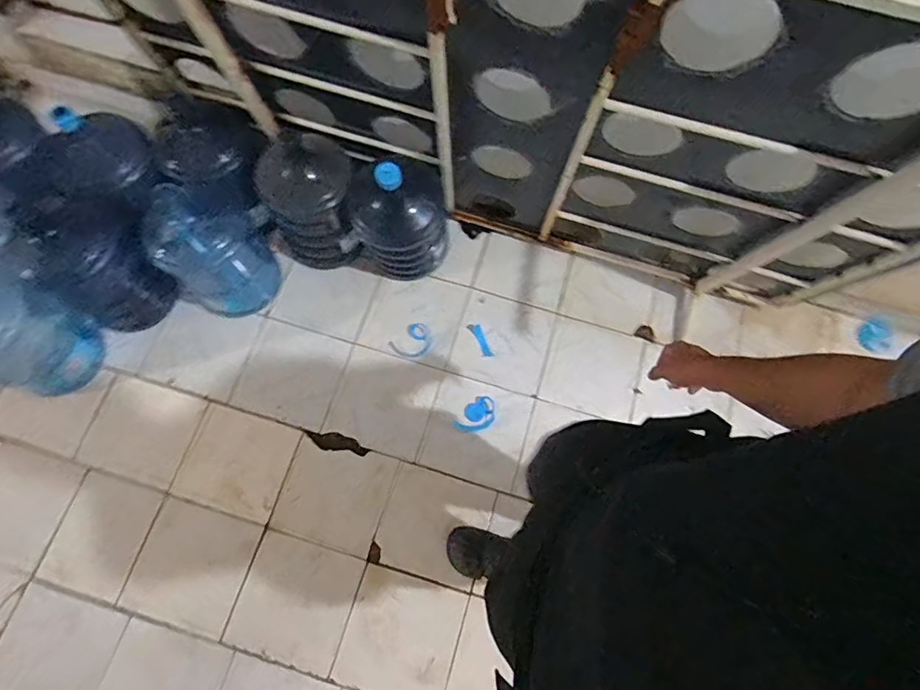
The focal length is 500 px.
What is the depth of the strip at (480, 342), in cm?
158.8
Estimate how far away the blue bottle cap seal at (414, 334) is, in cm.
157.4
